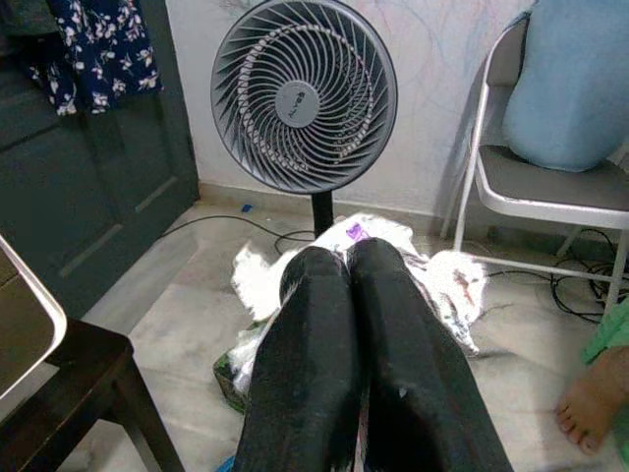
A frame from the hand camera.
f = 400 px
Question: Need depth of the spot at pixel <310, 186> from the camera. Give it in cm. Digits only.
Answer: 57.9

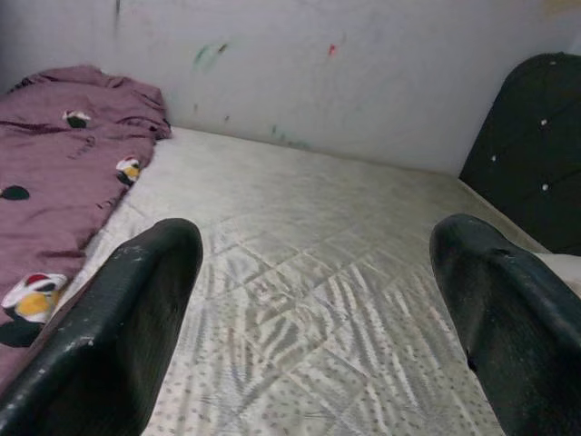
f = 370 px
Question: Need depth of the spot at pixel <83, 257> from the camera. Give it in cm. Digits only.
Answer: 65.5

